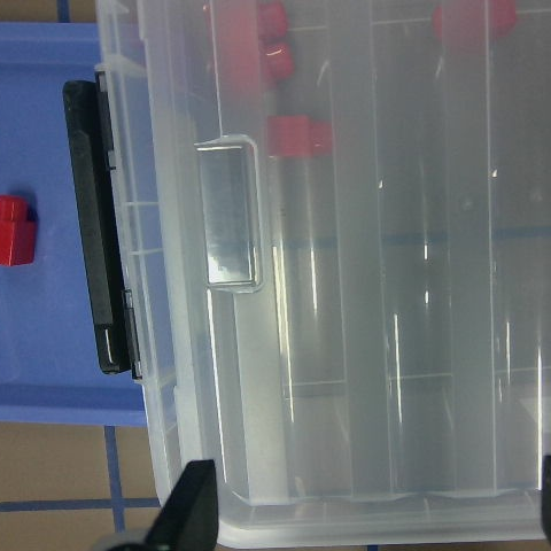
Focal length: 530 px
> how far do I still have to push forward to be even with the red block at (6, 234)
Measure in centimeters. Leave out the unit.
28.3
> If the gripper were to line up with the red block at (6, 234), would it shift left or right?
left
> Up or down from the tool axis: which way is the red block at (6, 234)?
up
